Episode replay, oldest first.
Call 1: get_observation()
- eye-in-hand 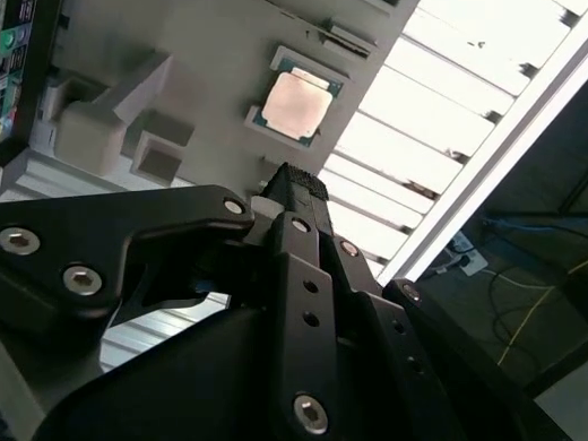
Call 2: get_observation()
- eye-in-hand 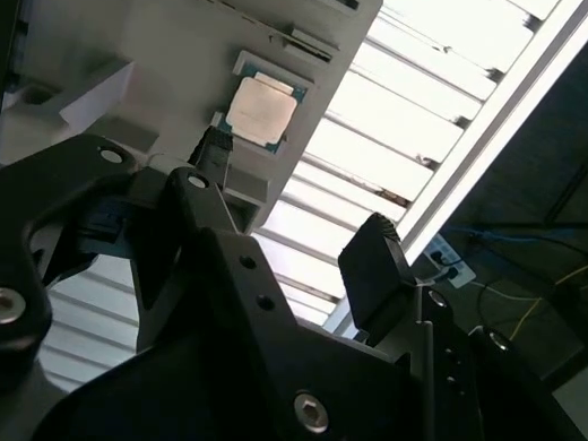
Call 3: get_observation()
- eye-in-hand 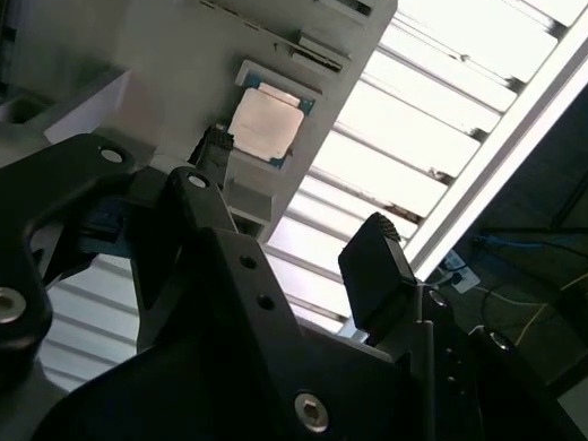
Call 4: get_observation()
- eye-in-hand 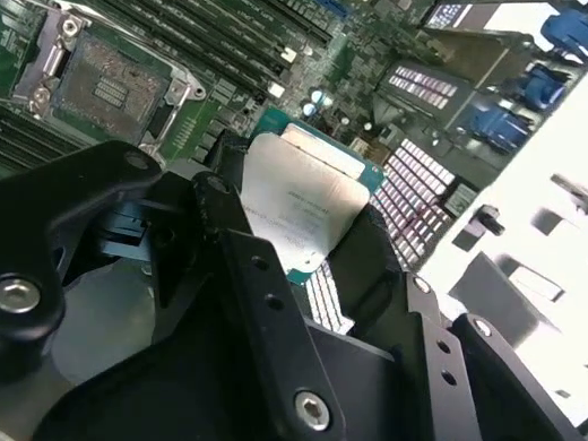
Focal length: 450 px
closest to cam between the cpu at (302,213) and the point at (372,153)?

The cpu at (302,213).

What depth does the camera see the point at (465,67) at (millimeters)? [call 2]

333 millimeters.

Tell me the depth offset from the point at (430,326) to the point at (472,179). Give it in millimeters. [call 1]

272 millimeters.

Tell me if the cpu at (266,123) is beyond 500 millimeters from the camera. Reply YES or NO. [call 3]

NO.

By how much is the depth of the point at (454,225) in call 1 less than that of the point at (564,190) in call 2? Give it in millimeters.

902 millimeters.

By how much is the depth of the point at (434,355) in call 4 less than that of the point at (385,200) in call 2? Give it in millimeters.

294 millimeters.

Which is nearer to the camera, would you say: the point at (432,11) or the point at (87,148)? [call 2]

The point at (87,148).

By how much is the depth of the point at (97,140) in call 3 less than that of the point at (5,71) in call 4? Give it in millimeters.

156 millimeters.

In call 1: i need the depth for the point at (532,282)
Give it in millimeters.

1493 millimeters.

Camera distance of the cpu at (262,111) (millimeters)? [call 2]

322 millimeters.

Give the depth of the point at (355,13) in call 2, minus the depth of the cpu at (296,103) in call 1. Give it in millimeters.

-45 millimeters.

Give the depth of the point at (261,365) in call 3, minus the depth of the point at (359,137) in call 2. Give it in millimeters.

-290 millimeters.

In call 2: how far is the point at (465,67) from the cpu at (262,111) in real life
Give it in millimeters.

152 millimeters.

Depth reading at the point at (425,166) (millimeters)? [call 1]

381 millimeters.

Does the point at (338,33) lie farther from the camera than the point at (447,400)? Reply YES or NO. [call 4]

YES.

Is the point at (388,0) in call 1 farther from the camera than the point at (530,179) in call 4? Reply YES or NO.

YES.

